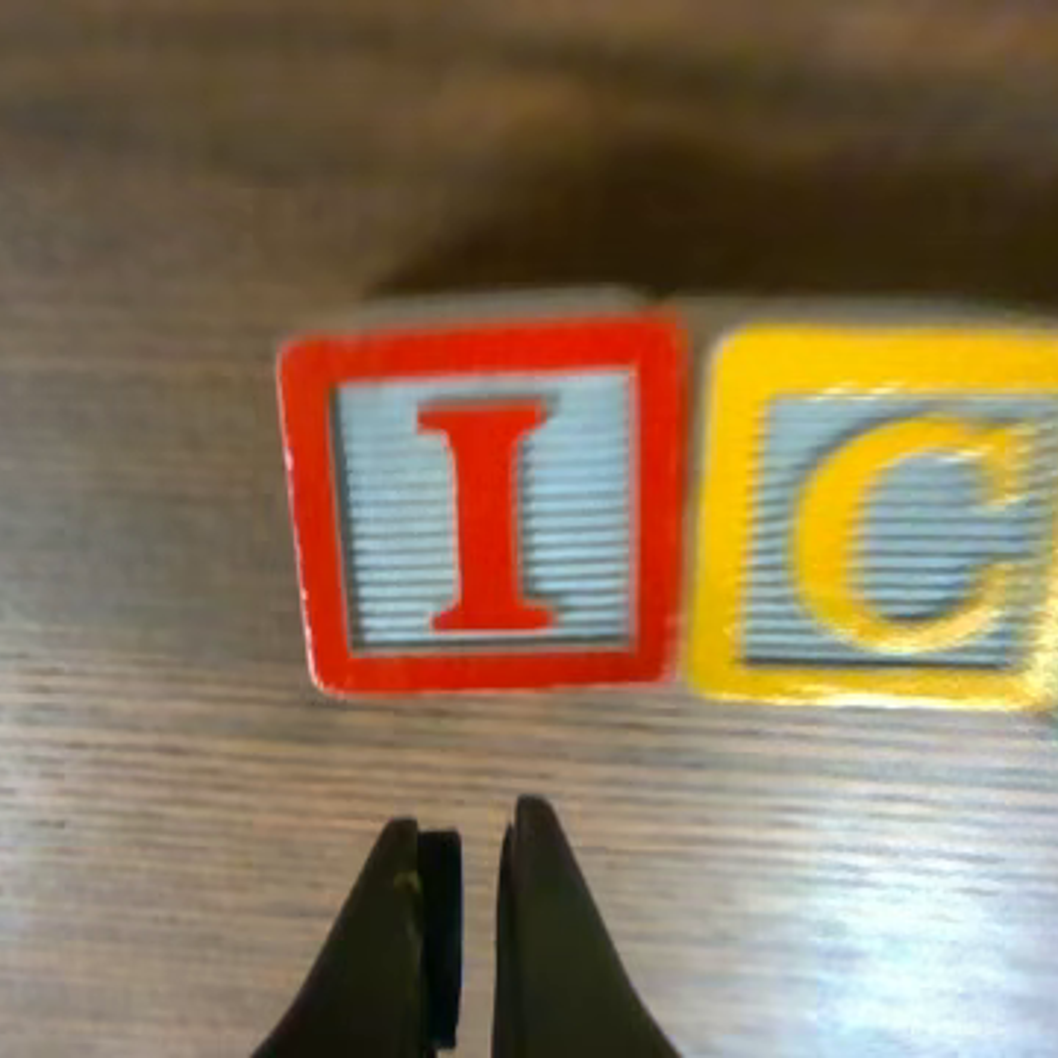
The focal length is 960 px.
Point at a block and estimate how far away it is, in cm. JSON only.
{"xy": [915, 442], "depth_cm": 7.0}
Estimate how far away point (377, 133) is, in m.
0.093
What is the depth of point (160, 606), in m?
0.109
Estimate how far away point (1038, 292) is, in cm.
9.3
